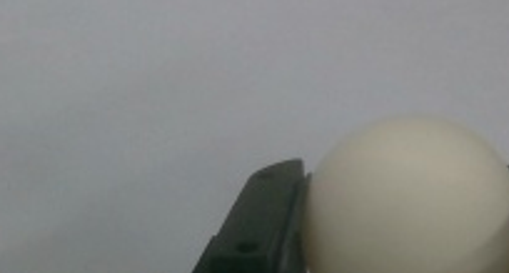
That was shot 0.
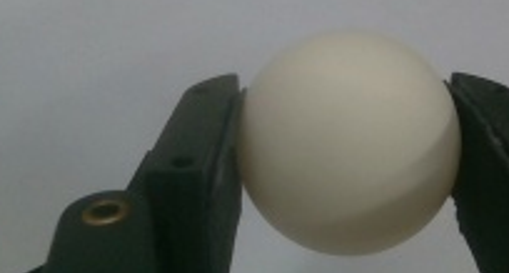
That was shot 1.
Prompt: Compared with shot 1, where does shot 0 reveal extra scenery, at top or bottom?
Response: top

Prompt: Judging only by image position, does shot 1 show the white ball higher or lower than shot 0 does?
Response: higher

